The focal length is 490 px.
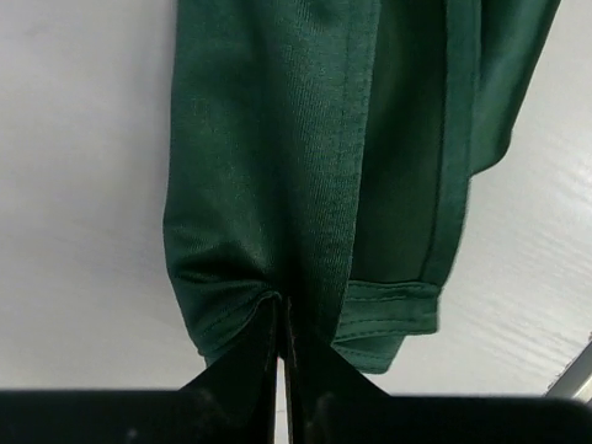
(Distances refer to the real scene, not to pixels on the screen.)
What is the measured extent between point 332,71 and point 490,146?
0.196ft

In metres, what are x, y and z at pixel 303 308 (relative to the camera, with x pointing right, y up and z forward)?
(0.002, -0.026, 0.144)

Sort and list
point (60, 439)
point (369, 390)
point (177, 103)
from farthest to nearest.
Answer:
1. point (177, 103)
2. point (369, 390)
3. point (60, 439)

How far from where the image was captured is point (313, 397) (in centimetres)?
7.4

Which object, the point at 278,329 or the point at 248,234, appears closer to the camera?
the point at 278,329

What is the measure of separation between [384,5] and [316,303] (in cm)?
8.5

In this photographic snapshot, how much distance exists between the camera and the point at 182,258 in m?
0.148

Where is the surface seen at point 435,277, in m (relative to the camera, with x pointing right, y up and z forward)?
(0.048, -0.019, 0.166)

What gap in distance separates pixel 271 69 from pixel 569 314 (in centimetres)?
14.5

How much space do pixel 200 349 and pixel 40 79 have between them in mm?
94

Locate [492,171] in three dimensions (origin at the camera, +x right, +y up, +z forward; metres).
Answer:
(0.064, 0.016, 0.160)

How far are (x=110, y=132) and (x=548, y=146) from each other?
0.138 metres

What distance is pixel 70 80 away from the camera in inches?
5.44

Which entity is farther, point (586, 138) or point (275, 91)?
point (586, 138)

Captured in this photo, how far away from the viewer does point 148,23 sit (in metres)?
0.135

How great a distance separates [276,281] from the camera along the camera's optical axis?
0.479ft

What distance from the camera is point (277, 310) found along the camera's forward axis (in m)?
0.132

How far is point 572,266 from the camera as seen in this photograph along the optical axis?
0.176 meters

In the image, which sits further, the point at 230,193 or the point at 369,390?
the point at 230,193

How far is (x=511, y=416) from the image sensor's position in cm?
3.3

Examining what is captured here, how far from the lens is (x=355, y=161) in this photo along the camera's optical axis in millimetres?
139

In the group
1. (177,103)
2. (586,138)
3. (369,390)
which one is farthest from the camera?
(586,138)

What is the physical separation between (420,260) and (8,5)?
141 millimetres
